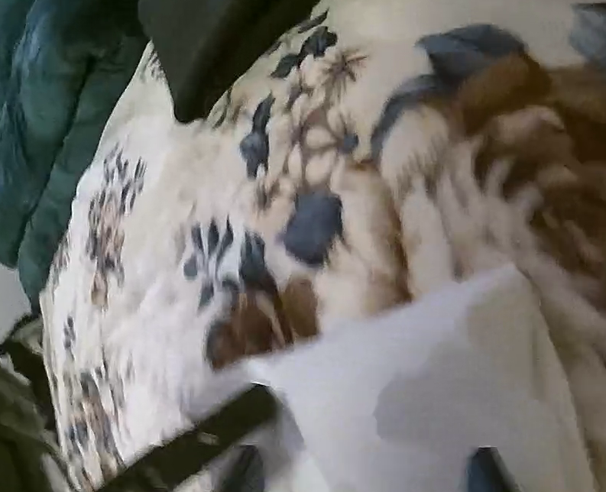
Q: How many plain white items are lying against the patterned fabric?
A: There is one plain white item.
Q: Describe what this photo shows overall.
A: A cream fabric surface printed with brown and blue-grey flowers fills most of the view, with puffy dark green material at the upper left. A plain white item lies in front of it near the bottom. Dark parts, probably belonging to the gripper, show along the bottom edge.
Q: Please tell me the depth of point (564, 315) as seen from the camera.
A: I'd say 0.145 m.
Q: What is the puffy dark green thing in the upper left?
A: It looks like padded or quilted fabric, perhaps a jacket or a blanket.
